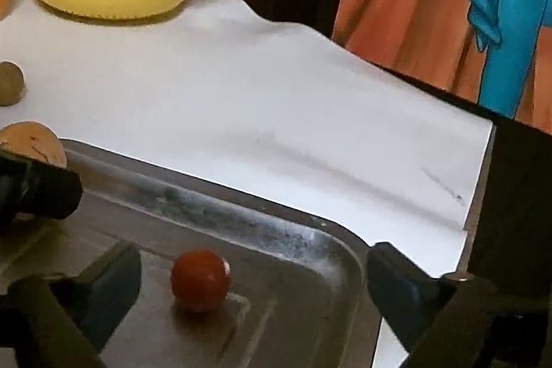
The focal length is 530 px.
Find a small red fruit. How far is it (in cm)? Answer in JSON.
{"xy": [201, 278], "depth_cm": 19.7}
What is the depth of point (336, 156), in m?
0.348
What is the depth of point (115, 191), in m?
0.259
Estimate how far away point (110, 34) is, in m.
0.459
